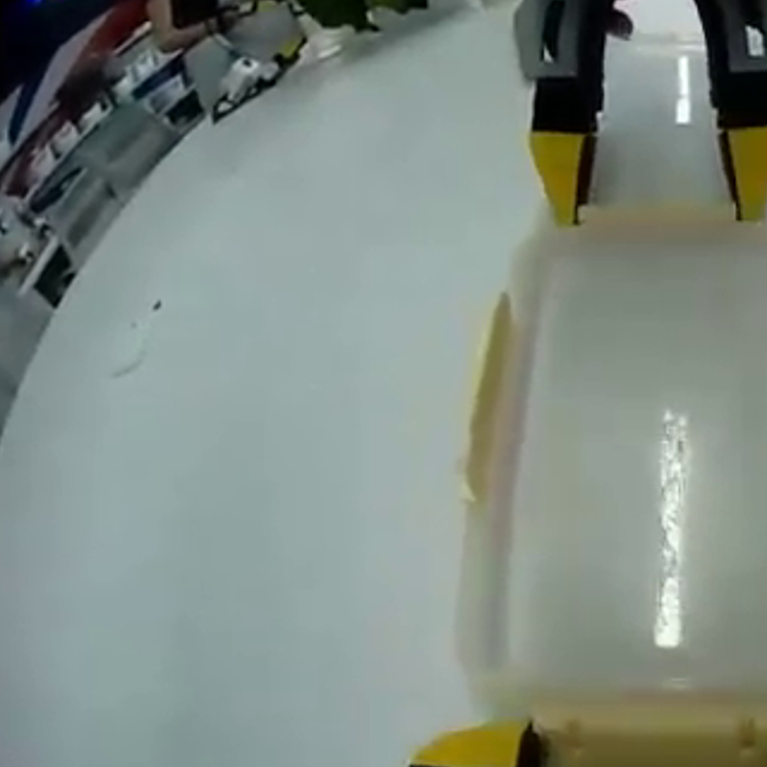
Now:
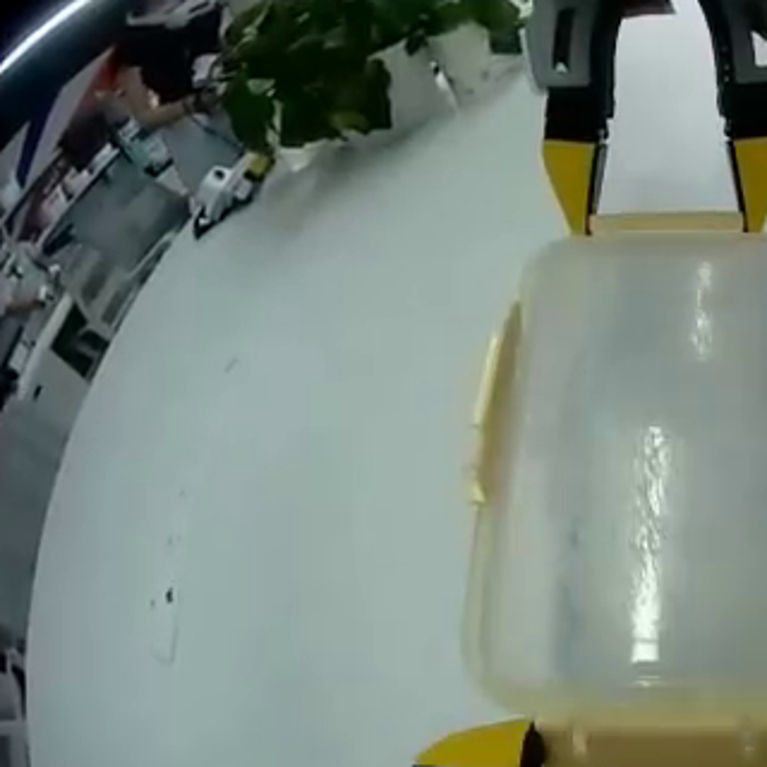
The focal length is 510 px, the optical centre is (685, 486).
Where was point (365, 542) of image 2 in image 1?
[392, 182]
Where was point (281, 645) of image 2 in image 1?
[273, 278]
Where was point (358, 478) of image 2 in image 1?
[394, 155]
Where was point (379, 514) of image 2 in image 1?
[412, 164]
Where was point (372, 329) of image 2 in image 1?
[416, 95]
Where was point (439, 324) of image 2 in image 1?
[480, 81]
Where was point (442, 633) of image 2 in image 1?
[458, 208]
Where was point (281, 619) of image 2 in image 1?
[281, 260]
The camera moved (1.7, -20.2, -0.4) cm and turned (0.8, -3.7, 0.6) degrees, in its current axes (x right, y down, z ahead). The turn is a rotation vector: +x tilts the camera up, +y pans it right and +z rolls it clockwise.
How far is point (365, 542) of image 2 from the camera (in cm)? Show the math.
Same point in image 1: (392, 182)
Lens distortion: too large to triangulate
Depth by eye ~ 23.6 cm
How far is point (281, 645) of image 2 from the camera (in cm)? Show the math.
Same point in image 1: (273, 278)
Lens distortion: too large to triangulate
Depth by eye ~ 21.4 cm
